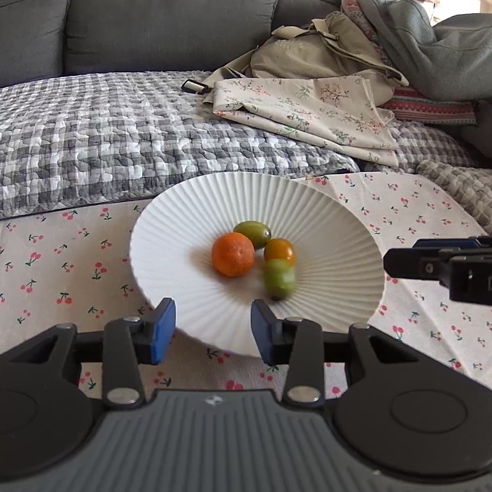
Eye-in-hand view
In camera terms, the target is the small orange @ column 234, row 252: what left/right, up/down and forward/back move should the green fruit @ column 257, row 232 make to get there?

left: 2.2 cm / down: 1.6 cm / back: 2.4 cm

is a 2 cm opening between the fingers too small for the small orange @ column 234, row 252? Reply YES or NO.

YES

